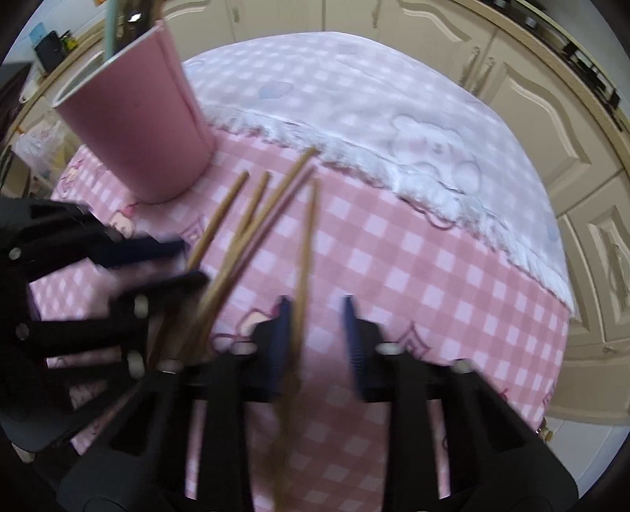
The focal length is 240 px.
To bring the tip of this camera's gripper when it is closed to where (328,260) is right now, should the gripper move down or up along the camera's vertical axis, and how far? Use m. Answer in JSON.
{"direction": "up", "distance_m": 0.027}

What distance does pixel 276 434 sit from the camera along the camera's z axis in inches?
4.04

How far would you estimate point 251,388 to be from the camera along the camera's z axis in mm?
62

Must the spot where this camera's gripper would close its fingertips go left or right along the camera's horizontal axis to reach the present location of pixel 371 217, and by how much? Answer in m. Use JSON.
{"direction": "right", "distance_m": 0.032}

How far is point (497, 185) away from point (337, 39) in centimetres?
24.3

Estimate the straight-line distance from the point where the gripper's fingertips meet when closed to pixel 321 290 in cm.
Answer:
1.1

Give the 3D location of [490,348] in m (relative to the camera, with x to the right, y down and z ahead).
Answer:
(0.110, 0.067, 0.115)

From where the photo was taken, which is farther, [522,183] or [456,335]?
[522,183]

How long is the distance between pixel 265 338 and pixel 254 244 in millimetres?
66

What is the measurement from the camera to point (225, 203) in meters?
0.146

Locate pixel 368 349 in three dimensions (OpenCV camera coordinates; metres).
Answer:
(0.019, 0.038, 0.081)

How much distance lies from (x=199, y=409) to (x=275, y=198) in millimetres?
138

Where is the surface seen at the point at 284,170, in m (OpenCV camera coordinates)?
(-0.022, -0.048, 0.156)

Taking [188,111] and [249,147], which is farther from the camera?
[249,147]

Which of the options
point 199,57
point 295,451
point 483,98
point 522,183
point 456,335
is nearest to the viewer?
point 295,451

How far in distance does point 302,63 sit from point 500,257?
9.80 inches

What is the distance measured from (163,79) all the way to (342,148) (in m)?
0.121

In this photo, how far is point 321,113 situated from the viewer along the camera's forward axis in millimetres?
171

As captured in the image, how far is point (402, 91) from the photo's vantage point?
0.183 meters

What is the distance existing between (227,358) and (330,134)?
152mm

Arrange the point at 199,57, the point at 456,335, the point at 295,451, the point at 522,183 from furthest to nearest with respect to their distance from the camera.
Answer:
1. the point at 199,57
2. the point at 522,183
3. the point at 456,335
4. the point at 295,451

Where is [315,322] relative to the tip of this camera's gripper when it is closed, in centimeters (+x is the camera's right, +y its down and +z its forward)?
(-0.2, 0.6, -0.5)

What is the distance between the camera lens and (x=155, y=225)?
0.144 metres

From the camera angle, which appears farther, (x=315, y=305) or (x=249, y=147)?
(x=249, y=147)

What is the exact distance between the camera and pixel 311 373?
11.5 cm

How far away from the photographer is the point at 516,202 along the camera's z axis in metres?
0.145

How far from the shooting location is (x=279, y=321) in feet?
0.323
